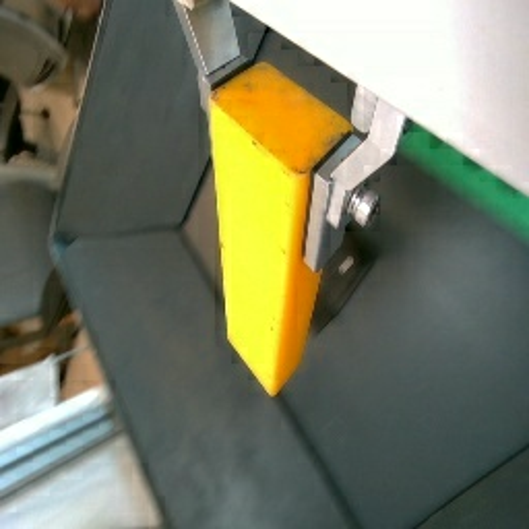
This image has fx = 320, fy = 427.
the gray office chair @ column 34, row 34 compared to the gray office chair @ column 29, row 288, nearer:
The gray office chair @ column 29, row 288
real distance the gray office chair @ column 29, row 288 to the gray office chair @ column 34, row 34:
110.5 centimeters
